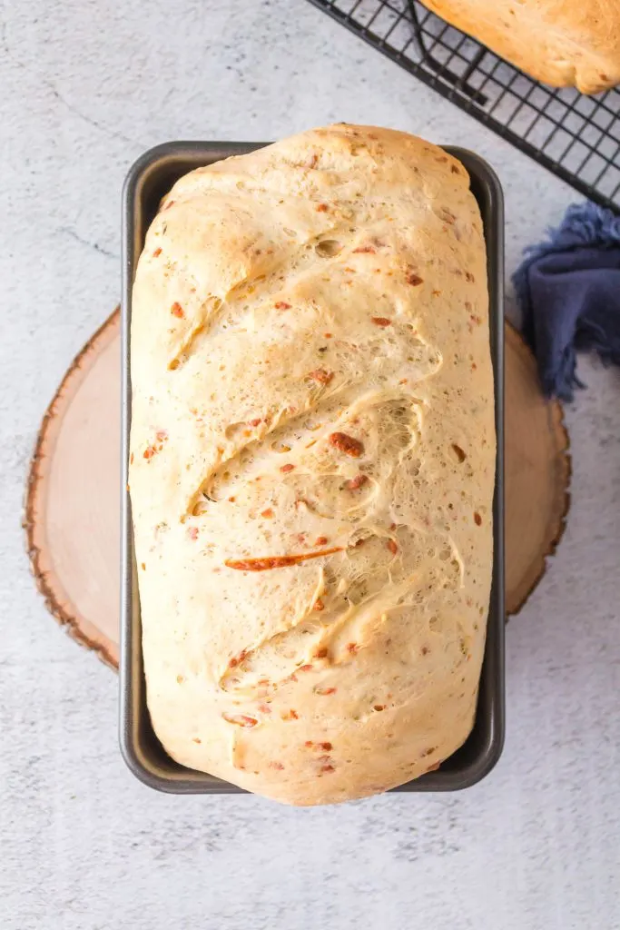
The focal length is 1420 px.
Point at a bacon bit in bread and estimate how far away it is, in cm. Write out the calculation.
Pixel: (277, 560)
Opposite edges: (228, 568), (341, 550)
Span in pixels = sqrt((341 - 228)^2 + (568 - 550)^2) = 114 px
Physical span ≈ 3.9 cm
Distance = focal length * physical span / span in pixels = 1420 * 3.9 / 114 = 48.6 cm
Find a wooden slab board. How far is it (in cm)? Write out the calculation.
Pixel: (94, 491)
Opposite edges: (28, 502), (567, 469)
Span in pixels = sqrt((567 - 28)^2 + (502 - 469)^2) = 540 px
Physical span ≈ 23.4 cm
Distance = focal length * physical span / span in pixels = 1420 * 23.4 / 540 = 61.5 cm
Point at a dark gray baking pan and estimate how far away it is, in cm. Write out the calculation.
Pixel: (133, 682)
Opposite edges: (255, 143), (394, 788)
Span in pixels = sqrt((394 - 255)^2 + (788 - 143)^2) = 660 px
Physical span ≈ 25.0 cm
Distance = focal length * physical span / span in pixels = 1420 * 25.0 / 660 = 53.8 cm
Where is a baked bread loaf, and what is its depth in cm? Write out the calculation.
Pixel: (315, 464)
Opposite edges: (306, 804), (319, 129)
Span in pixels = sqrt((319 - 306)^2 + (804 - 129)^2) = 675 px
Physical span ≈ 23.4 cm
Distance = focal length * physical span / span in pixels = 1420 * 23.4 / 675 = 49.2 cm
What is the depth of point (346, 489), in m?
0.48
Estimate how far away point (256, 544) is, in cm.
47.9
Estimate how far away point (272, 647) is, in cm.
48.4
